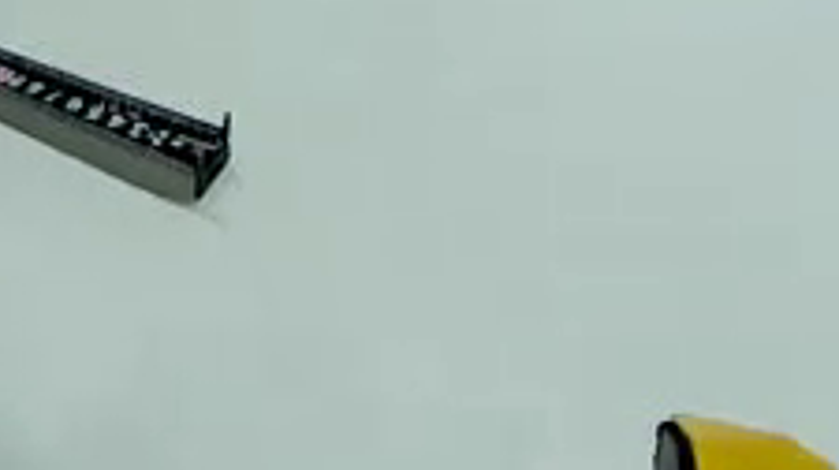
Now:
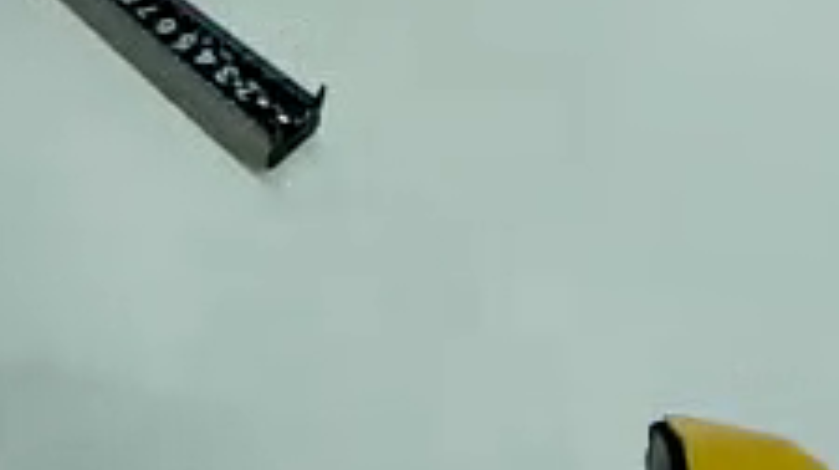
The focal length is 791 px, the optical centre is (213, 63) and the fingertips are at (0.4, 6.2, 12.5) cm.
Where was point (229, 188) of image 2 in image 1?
[157, 225]
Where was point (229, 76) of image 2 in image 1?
[141, 131]
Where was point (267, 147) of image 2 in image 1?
[190, 181]
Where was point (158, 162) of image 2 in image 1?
[83, 218]
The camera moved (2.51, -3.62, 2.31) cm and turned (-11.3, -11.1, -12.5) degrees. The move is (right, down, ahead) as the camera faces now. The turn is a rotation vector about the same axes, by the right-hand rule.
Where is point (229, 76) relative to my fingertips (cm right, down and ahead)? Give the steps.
Match in image 1: (141, 131)
Lens distortion: small
Corrected for the turn = (141, 131) rotated by (11.3, 11.1, 12.5) degrees = (298, -25)
Disparity in y = -25 - 76 = -101 px
Pixels from centre = -25 - 63 = -88 px
Depth = (focal length * move down - pixels from centre * move ahead) / disparity = (791 * (-3.62) - (-88) * 2.31) / (-101) = (-2863.42 - (-203.28)) / (-101) = -2660.14 / (-101) = 26.3 cm
Right of the camera = (x - centre x) * depth / focal length = (229 - 213) * 26.3 / 791 = 0.5 cm
Down from the camera = (y - centre y) * depth / focal length = (76 - 63) * 26.3 / 791 = 0.4 cm
From the fingertips = (right, down, depth) - fingertips = (0.5, 0.4, 26.3) - (0.4, 6.2, 12.5) = (0.1, -5.8, 13.8) cm
Would closing now pinch that exact spot? no
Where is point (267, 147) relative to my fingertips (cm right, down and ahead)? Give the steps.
Match in image 1: (190, 181)
Lens distortion: small
Corrected for the turn = (190, 181) rotated by (11.3, 11.1, 12.5) degrees = (335, 34)
Disparity in y = 34 - 147 = -113 px
Pixels from centre = 34 - 63 = -29 px
Depth = (focal length * move down - pixels from centre * move ahead) / disparity = (791 * (-3.62) - (-29) * 2.31) / (-113) = (-2863.42 - (-66.99)) / (-113) = -2796.43 / (-113) = 24.7 cm
Right of the camera = (x - centre x) * depth / focal length = (267 - 213) * 24.7 / 791 = 1.7 cm
Down from the camera = (y - centre y) * depth / focal length = (147 - 63) * 24.7 / 791 = 2.6 cm
From the fingertips = (right, down, depth) - fingertips = (1.7, 2.6, 24.7) - (0.4, 6.2, 12.5) = (1.3, -3.6, 12.2) cm
Would closing now pinch that exact spot? no
